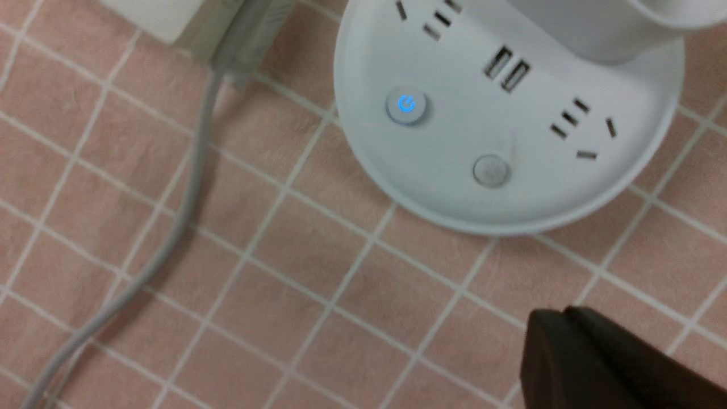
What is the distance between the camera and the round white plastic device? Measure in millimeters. 206
